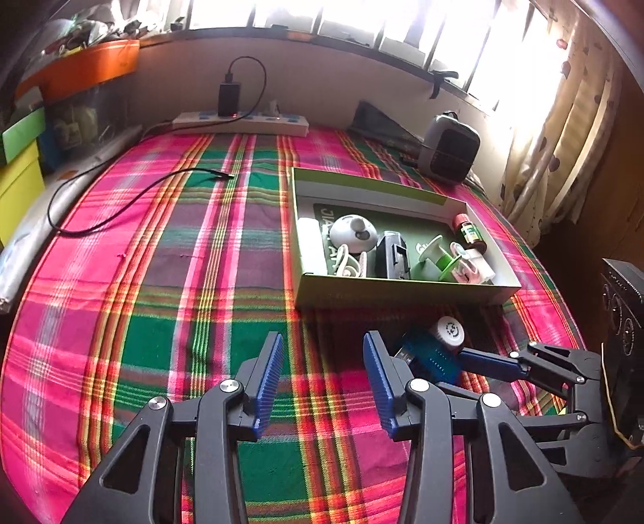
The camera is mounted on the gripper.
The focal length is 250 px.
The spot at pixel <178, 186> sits 23.6 centimetres from the camera.
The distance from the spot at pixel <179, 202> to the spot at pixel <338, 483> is 27.2 centimetres.
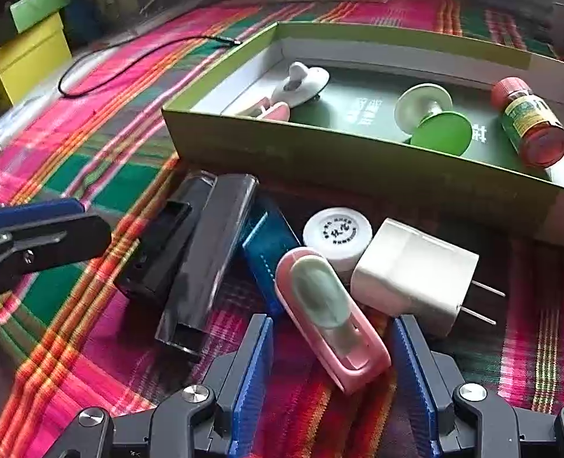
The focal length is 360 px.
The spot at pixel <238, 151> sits 18.4 centimetres from the camera.
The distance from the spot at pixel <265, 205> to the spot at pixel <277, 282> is 5.9 centimetres.
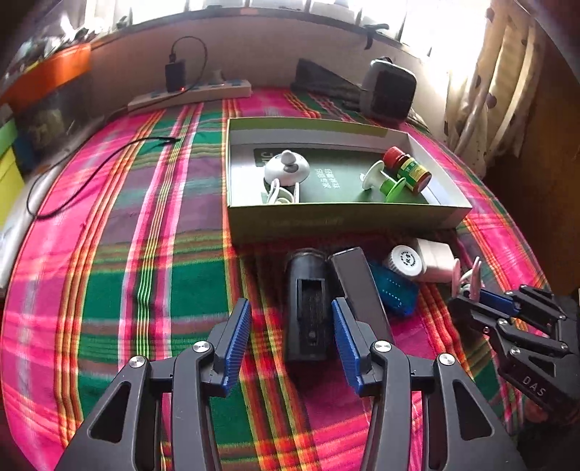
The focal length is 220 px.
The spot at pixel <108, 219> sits 15.1 centimetres from the camera.
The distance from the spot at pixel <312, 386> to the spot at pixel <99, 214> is 22.5 centimetres.
